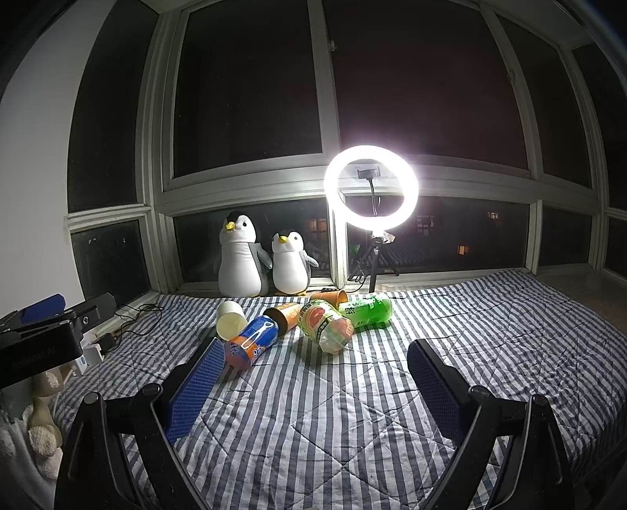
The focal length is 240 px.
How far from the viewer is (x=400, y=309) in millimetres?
610

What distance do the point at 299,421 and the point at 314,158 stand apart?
2.349ft

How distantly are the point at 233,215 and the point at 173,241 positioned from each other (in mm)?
359

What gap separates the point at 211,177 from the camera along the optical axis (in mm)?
760

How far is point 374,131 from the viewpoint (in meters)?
0.705

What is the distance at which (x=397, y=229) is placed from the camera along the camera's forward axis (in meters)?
0.820

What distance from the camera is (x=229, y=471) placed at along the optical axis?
0.207 meters

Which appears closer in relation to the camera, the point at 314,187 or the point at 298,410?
the point at 298,410

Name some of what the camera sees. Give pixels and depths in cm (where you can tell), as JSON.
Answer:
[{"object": "green-and-red printed cup", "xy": [325, 324], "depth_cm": 44.3}, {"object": "green cup", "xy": [369, 311], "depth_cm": 53.2}, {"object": "blue-and-orange cup", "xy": [251, 342], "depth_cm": 42.7}, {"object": "lit ring light", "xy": [372, 188]}, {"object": "dark-rimmed orange cup", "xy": [285, 313], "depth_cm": 52.0}, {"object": "small orange cup", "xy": [333, 297]}]

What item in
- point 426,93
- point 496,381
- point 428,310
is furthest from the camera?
point 426,93

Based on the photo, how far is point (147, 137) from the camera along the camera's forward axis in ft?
2.264

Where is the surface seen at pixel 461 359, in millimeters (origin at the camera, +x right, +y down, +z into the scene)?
(279, 167, 380)

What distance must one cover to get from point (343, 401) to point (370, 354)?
0.138 m

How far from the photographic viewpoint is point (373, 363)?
0.419 metres

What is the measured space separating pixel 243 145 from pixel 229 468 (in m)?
0.882

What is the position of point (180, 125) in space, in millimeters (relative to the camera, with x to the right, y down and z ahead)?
(-540, -585, 726)

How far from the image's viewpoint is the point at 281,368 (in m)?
0.424

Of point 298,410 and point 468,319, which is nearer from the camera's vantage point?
point 298,410
